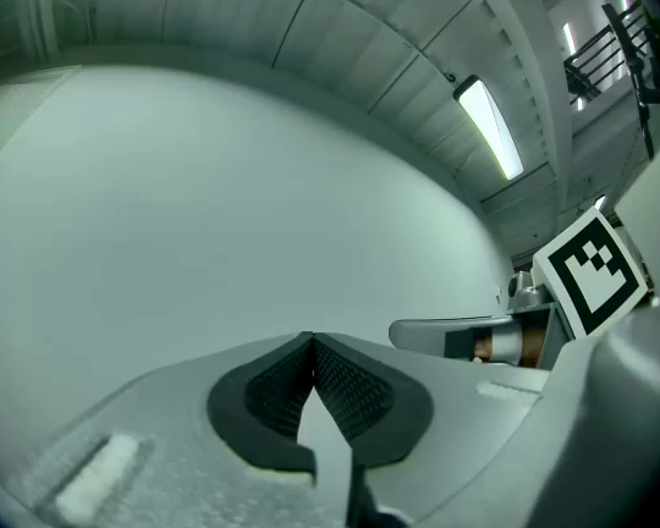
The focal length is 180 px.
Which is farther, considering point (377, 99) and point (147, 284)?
point (377, 99)

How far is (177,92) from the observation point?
0.341 m

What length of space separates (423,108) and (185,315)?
1694 millimetres

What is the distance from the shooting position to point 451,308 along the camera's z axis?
81.0 cm

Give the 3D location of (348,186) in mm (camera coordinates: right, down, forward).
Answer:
(74, -286, 645)

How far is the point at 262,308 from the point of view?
14.48 inches

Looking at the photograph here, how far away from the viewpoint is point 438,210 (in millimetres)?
1052

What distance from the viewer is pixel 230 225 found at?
1.215 feet

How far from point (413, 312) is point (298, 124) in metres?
0.844

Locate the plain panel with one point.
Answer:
(223, 218)

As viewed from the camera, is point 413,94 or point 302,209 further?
point 413,94

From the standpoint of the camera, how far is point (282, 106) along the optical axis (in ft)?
1.932

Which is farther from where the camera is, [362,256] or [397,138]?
[397,138]

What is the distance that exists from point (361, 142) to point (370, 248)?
1.971 ft

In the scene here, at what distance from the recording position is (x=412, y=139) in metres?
1.267

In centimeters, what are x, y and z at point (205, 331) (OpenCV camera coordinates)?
(-22.7, 13.3, 29.2)

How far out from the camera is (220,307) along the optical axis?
1.050 ft

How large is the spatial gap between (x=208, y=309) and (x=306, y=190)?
1.371 feet
